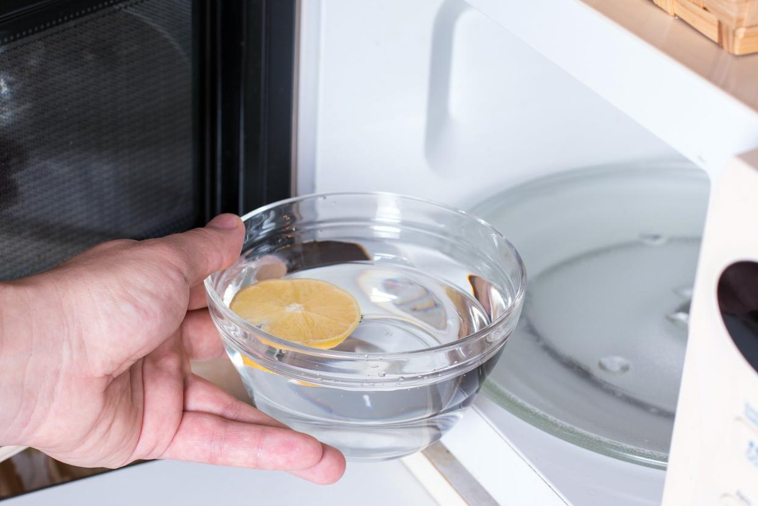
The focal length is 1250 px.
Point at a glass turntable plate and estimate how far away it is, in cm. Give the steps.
Location: (602, 302)
Edge pixels: (591, 448), (616, 165)
Apparent span = √((616 − 591)² + (448 − 165)²) = 284 px
Actual span ≈ 14.6 cm
Depth = focal length × actual span ÷ apparent span = 1250 × 14.6 ÷ 284 = 64.3 cm
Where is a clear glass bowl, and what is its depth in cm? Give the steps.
Location: (401, 326)
Edge pixels: (221, 335), (522, 300)
Apparent span = √((522 − 221)² + (335 − 300)²) = 303 px
Actual span ≈ 14.3 cm
Depth = focal length × actual span ÷ apparent span = 1250 × 14.3 ÷ 303 = 59.0 cm
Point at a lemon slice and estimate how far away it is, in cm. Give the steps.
Location: (298, 311)
Edge pixels: (229, 304), (359, 319)
Apparent span = √((359 − 229)² + (319 − 304)²) = 131 px
Actual span ≈ 6.0 cm
Depth = focal length × actual span ÷ apparent span = 1250 × 6.0 ÷ 131 = 57.3 cm
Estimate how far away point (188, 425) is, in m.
0.577
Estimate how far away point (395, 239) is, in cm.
62.6
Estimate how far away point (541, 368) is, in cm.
59.3
